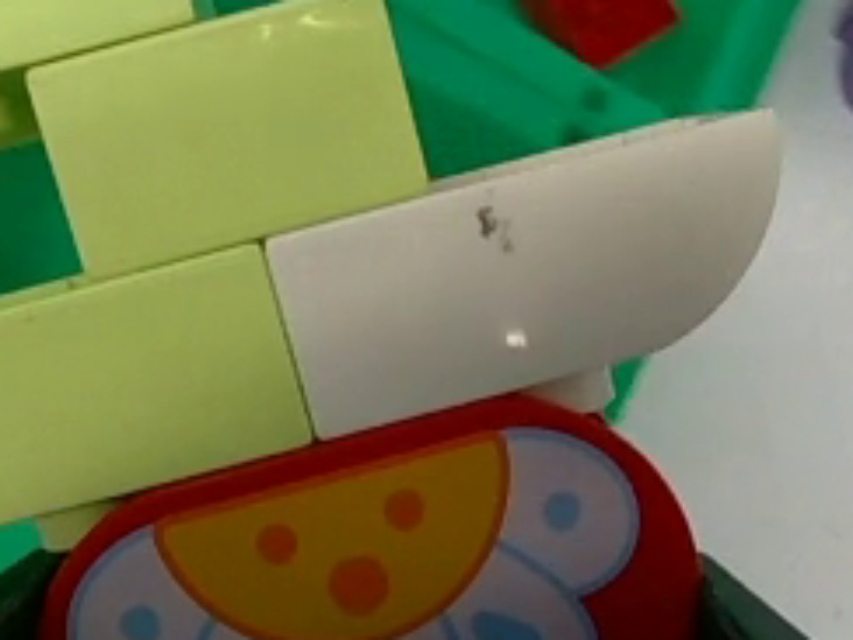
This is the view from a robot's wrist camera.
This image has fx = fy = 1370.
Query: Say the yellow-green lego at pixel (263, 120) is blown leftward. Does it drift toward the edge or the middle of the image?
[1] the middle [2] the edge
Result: 2
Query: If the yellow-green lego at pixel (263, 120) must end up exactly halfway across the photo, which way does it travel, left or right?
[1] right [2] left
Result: 1
